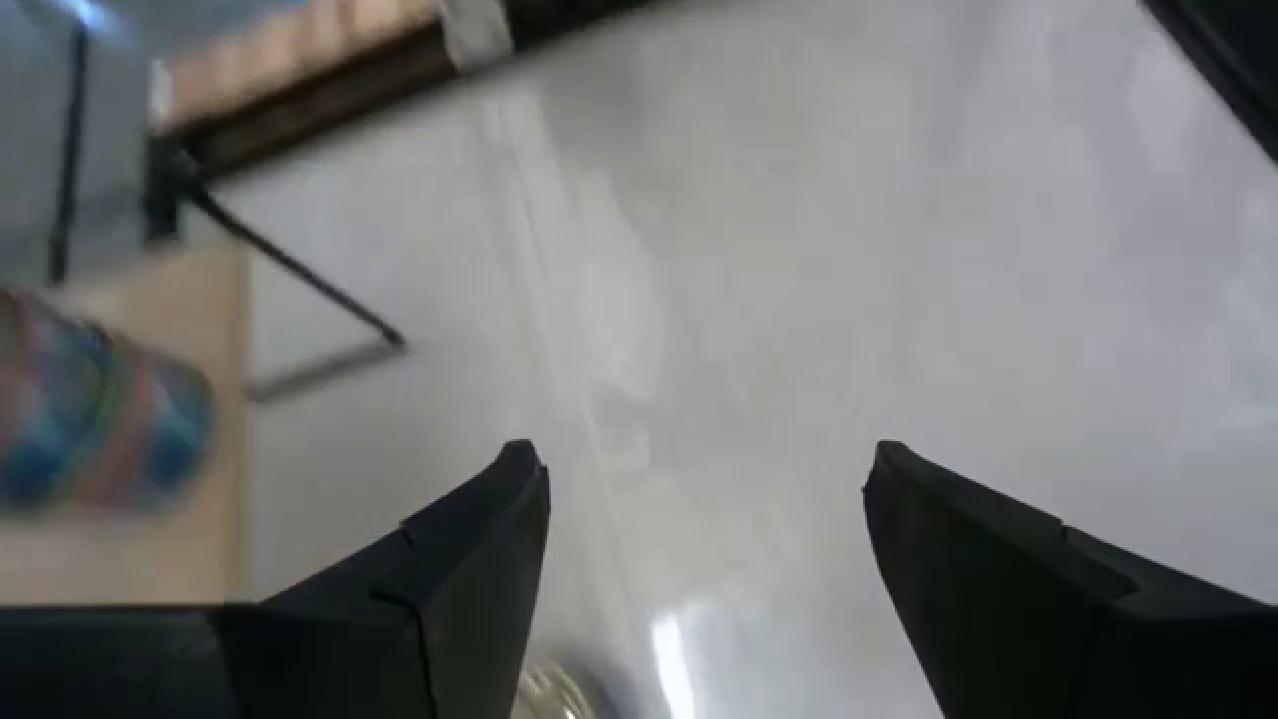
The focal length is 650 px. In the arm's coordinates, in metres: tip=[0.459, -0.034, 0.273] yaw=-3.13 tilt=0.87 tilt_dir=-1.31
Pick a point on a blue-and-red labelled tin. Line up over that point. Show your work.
Blue-and-red labelled tin: pixel (104, 406)
Where the gripper would land: (813, 629)
Error right in the picture ≈ -0.223 m
Error up in the picture ≈ 0.060 m
Picture right, in the arm's axes = (cos(yaw), sin(yaw)) = (cos(-3.13), sin(-3.13)) = (-1.000, -0.012)
Picture up, in the arm's axes = (-sin(yaw), cos(yaw)) = (0.012, -1.000)
Move = error right × picture right + error up × picture up = -0.223 × (-1.000, -0.012) + 0.060 × (0.012, -1.000) = (0.224, -0.057) m
New position = tip + move = (0.459, -0.034) + (0.224, -0.057) = (0.683, -0.091) m
Length of the move = √(0.224² + (-0.057)²) = 0.231 m
Lined up before moving (within 0.02 m)? 0.231 ≥ 0.02, so no
